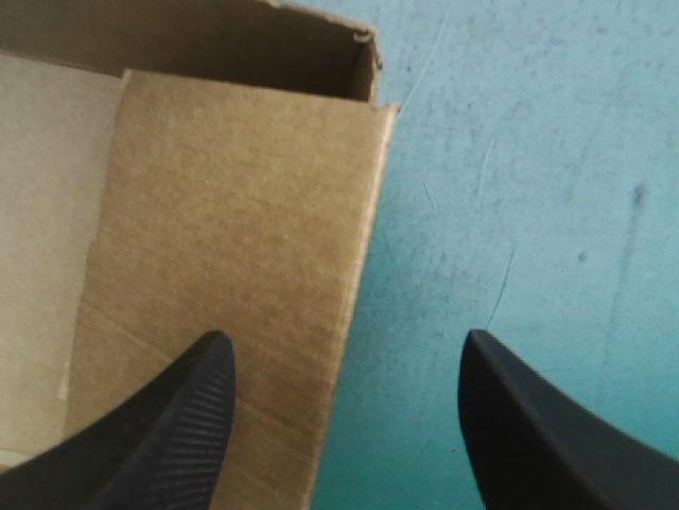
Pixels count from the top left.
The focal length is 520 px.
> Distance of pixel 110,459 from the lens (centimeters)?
about 7.1 cm
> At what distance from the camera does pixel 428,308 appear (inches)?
about 9.5 in
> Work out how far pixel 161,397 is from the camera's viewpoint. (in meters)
about 0.089 m
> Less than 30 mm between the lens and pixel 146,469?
no
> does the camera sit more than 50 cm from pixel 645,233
no
